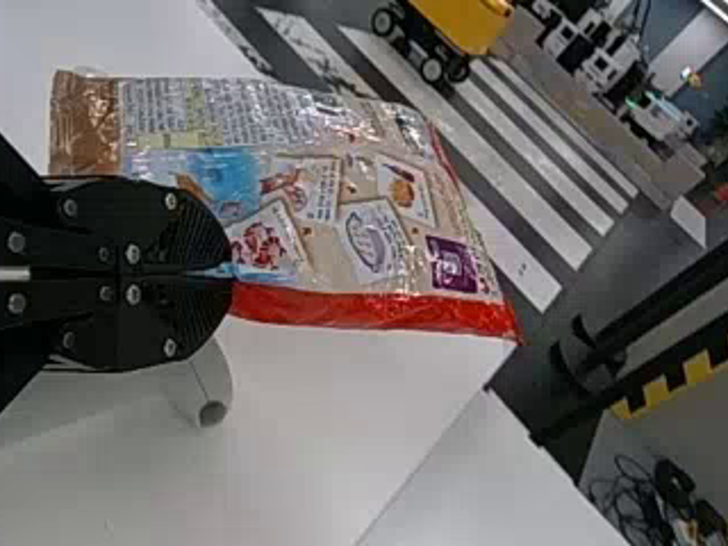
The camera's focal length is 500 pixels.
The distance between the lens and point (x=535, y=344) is 2.08 m.
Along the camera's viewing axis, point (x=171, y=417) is 0.30 m out.
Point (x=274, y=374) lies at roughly 0.36 m from the camera.
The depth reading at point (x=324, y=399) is 0.37 m.
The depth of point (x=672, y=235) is 4.94 m.
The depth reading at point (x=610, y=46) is 8.19 m.
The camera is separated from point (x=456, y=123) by 3.36 m.
